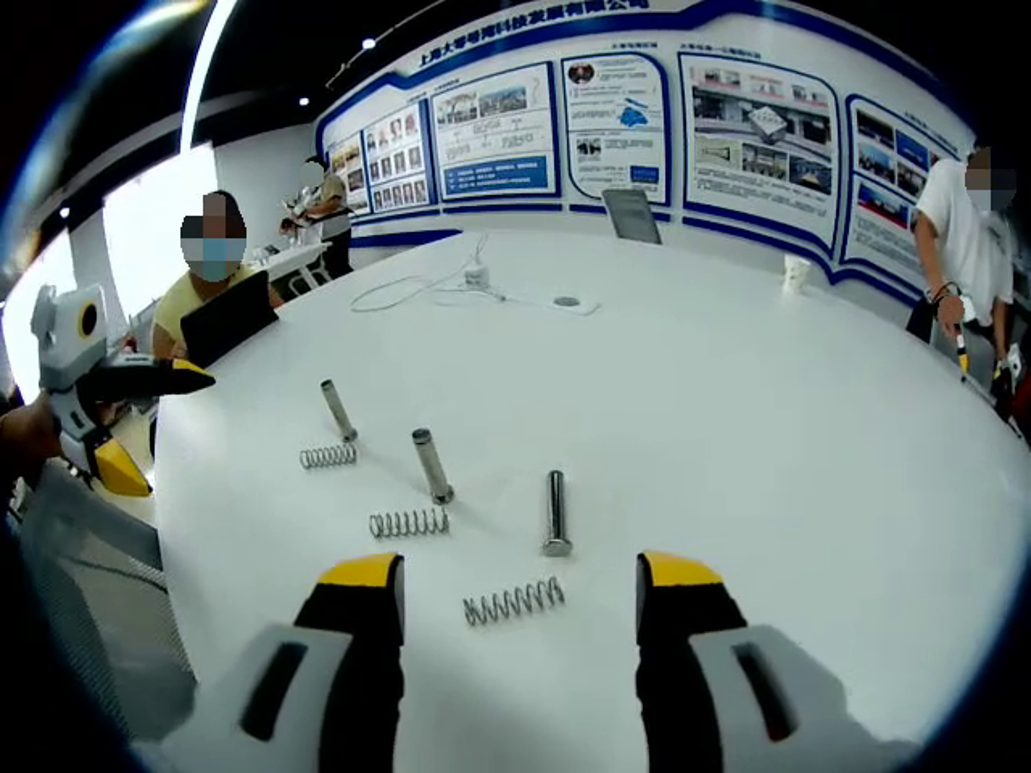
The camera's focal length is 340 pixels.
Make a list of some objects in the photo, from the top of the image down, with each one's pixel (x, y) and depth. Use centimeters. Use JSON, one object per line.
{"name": "gray mesh chair", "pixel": [629, 210], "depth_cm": 117.6}
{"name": "white paper cup", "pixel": [796, 271], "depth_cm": 53.4}
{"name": "white power adapter", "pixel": [477, 276], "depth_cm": 53.7}
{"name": "metal pin", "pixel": [331, 395], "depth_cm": 24.5}
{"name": "metal spring", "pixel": [343, 453], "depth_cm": 25.7}
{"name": "metal pin", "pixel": [442, 491], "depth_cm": 21.3}
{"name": "metal spring", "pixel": [405, 524], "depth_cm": 19.8}
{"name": "metal pin", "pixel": [556, 543], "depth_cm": 17.4}
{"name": "metal spring", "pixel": [542, 595], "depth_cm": 16.1}

